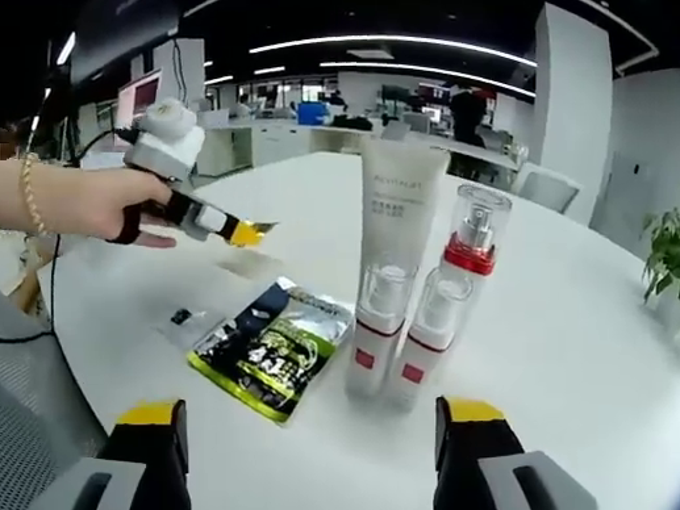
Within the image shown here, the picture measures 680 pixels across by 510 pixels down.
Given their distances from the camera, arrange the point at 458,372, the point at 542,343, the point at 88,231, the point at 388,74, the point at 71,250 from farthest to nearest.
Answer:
the point at 388,74
the point at 71,250
the point at 542,343
the point at 458,372
the point at 88,231

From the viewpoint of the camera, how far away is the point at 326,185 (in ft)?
2.411

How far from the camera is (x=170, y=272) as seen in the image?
0.350 metres

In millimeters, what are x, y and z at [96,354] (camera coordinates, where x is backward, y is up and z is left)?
(-205, -105, 267)

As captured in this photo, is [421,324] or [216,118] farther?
[216,118]

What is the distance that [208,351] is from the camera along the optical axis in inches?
9.33

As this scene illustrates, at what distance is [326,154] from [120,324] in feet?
3.589

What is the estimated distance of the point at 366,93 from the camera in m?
5.291

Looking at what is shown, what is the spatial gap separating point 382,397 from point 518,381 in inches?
6.13

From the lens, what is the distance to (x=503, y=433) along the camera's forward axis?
0.070 m

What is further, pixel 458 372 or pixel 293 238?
pixel 293 238

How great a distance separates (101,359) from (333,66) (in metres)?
6.346

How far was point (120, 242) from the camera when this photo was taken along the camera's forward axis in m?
0.214

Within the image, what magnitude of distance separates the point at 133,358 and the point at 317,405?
0.196 m

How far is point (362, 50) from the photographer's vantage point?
465.6 centimetres

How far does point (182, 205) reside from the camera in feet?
0.786

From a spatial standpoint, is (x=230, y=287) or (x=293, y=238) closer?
(x=230, y=287)

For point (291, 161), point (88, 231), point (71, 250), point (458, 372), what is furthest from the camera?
point (291, 161)

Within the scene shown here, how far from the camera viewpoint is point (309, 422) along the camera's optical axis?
190mm

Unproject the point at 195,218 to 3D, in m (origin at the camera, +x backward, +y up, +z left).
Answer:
(-0.251, 0.039, 0.144)

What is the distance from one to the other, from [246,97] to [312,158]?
16.343ft

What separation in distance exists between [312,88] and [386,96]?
1.530 m

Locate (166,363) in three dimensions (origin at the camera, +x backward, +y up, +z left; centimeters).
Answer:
(-21.8, -10.4, 16.8)
